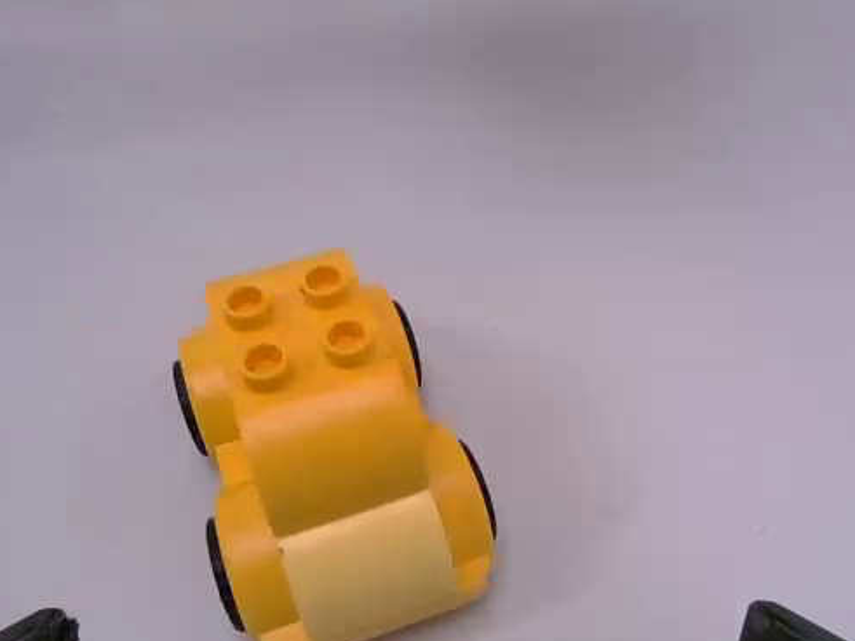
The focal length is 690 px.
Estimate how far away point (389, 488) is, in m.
0.14
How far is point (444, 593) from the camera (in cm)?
14.5
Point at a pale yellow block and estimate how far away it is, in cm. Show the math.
Position in the image: (371, 573)
Edges: (295, 598), (447, 547)
Size in the image = √((447 - 295)² + (598 - 547)²) = 160 px
Real size ≈ 3.2 cm
Depth = focal length × real size / size in the image = 690 × 3.2 / 160 = 13.8 cm
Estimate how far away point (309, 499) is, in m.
0.13
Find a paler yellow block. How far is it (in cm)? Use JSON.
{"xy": [352, 530], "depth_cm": 13.5}
